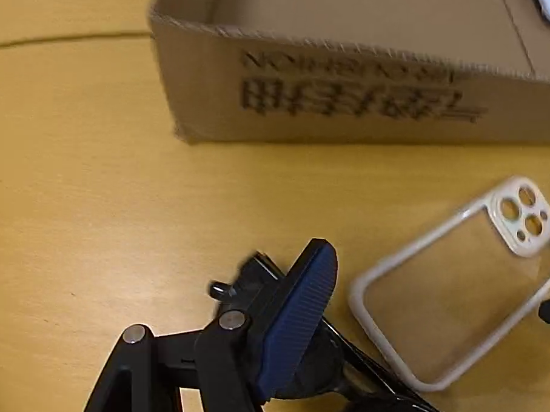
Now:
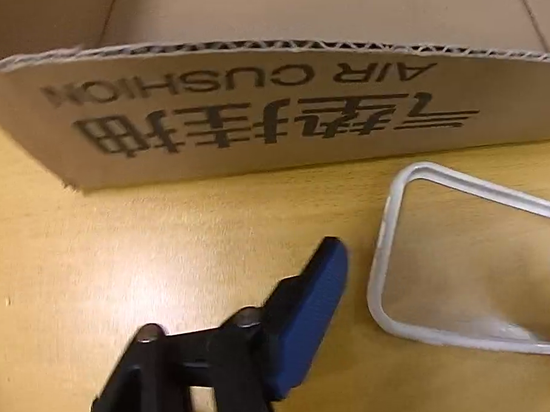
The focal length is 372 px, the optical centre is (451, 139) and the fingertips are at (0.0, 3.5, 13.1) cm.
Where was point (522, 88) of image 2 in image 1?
[512, 98]
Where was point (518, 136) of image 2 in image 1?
[509, 136]
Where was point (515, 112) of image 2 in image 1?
[507, 116]
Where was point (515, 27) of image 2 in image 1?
[511, 58]
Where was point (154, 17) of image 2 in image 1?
[255, 16]
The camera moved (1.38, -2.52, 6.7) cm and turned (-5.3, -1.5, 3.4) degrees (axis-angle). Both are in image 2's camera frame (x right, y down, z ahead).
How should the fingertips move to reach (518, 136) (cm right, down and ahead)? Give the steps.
Match in image 1: (509, 136)
Lens distortion: small
With the camera's turn undone = (509, 136) rotated by (5.3, 1.5, -3.4) degrees = (518, 98)
Shift in y = 98 - 136 = -38 px
Pixels from centre = 98 - 139 = -41 px
Depth = (focal length * move down - pixels from centre * move ahead) / shift = (372 * (-2.52) - (-41) * 6.7) / (-38) = (-937.44 - (-274.7)) / (-38) = -662.74 / (-38) = 17.4 cm
Right of the camera = (x - centre x) * depth / focal length = (518 - 451) * 17.4 / 372 = 3.1 cm
Down from the camera = (y - centre y) * depth / focal length = (136 - 139) * 17.4 / 372 = -0.1 cm
Offset = (right, down, depth) - fingertips = (3.1, -0.1, 17.4) - (0.0, 3.5, 13.1) = (3.1, -3.6, 4.3) cm
Between the fingers? no
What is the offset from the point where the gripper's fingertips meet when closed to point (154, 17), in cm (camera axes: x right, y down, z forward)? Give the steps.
Match in image 1: (255, 16)
Lens distortion: too large to triangulate
Estimated depth: about 12.0 cm
Right of the camera: about -13.3 cm
Down from the camera: about -5.5 cm
Offset = (right, down, depth) - fingertips = (-13.3, -5.5, 12.0) - (0.0, 3.5, 13.1) = (-13.3, -9.0, -1.1) cm
Between the fingers? no
